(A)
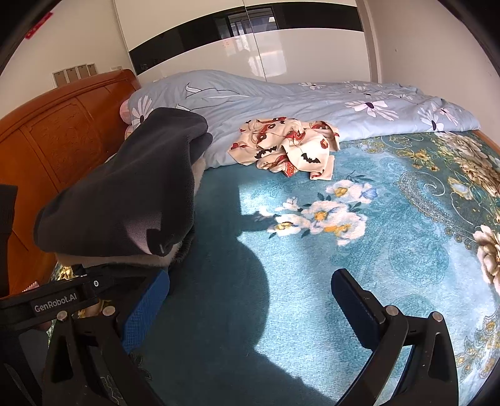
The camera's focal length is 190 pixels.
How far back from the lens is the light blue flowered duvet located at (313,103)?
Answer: 0.626 metres.
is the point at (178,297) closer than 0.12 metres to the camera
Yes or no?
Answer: No.
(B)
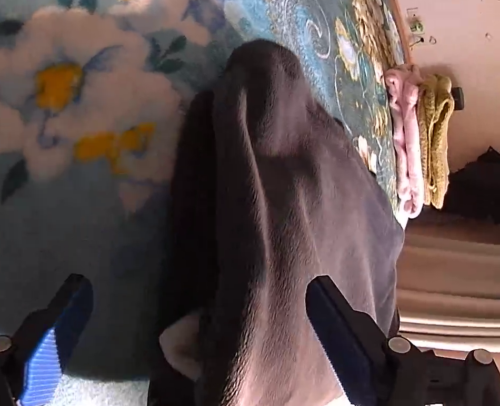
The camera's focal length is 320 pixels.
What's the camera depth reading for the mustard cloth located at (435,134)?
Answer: 0.549 metres.
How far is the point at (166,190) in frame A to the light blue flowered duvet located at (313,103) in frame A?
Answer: 0.702 metres.
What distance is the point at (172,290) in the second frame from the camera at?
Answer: 0.157 metres.
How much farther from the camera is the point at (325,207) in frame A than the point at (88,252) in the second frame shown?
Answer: 0.199 metres.
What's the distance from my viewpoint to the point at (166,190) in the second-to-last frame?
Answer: 0.154 metres.
